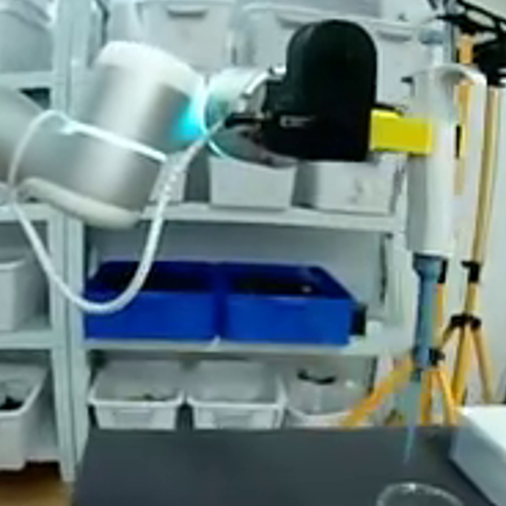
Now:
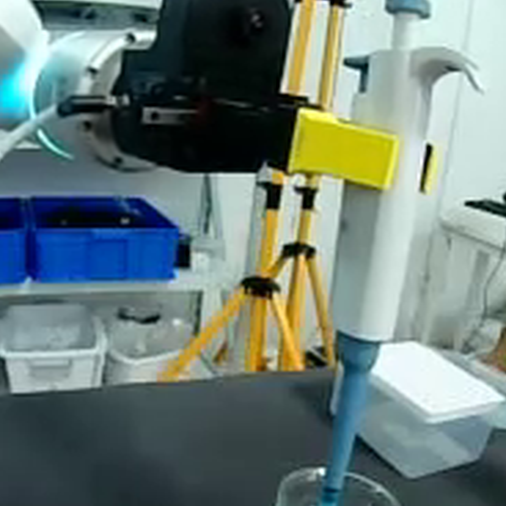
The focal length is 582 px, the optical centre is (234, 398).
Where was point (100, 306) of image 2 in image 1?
[282, 366]
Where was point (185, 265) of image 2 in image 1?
[360, 332]
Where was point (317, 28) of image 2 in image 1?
[477, 104]
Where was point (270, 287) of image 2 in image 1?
[437, 356]
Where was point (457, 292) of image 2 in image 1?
out of view
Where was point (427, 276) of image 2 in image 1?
out of view
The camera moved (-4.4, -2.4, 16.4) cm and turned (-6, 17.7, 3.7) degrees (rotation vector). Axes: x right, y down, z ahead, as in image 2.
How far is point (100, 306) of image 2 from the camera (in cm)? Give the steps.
In image 1: (282, 366)
Lens distortion: small
Corrected for the turn = (282, 366) rotated by (6, -17.7, -3.7) degrees = (95, 305)
Parallax in x = 95 - 100 = -5 px, too small to triangulate
Estimated depth ≈ 201.7 cm
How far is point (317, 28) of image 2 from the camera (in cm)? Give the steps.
In image 1: (477, 104)
Lens distortion: too large to triangulate
Estimated depth ≈ 197.8 cm
